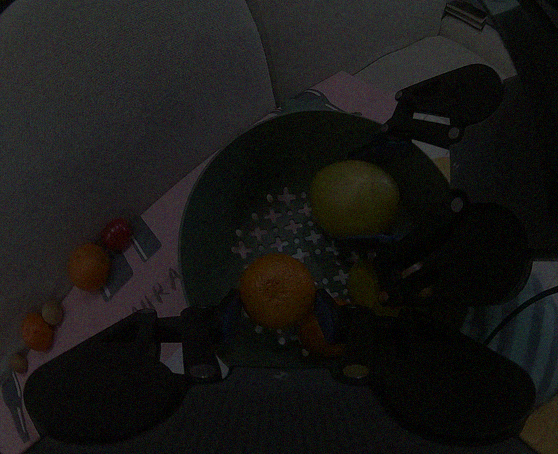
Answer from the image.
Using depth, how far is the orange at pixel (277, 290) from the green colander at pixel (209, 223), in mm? 73
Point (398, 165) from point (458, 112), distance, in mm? 89
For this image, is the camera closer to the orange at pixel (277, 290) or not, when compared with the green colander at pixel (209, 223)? yep
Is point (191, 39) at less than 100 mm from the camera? nope
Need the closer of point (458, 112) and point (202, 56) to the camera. point (458, 112)
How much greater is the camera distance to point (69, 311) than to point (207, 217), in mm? 34
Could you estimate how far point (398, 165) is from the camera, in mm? 188
